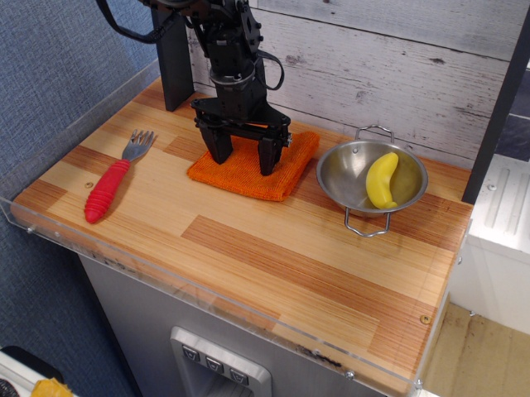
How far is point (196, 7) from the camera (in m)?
0.35
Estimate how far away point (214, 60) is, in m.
0.43
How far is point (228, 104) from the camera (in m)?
0.46
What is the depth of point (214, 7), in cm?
35.5
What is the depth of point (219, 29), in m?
0.42
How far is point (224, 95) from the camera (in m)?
0.45
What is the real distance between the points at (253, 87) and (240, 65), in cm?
3.6
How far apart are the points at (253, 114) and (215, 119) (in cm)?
5.0
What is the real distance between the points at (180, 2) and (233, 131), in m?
0.18
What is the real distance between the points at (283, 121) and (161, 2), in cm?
15.3
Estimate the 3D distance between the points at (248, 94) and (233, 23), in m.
0.06
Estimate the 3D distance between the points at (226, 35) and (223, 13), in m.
0.04
